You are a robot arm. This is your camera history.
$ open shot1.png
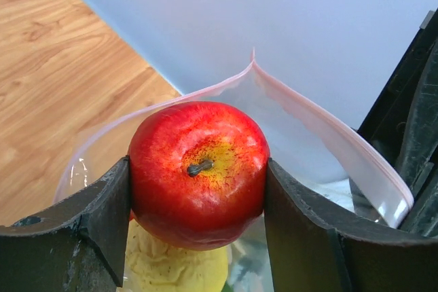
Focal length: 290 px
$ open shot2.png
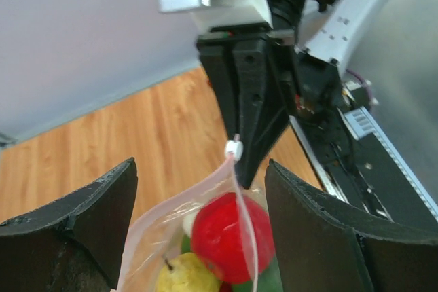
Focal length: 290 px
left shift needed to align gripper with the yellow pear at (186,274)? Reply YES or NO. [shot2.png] YES.
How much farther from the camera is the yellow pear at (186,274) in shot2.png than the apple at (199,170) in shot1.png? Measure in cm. 17.0 cm.
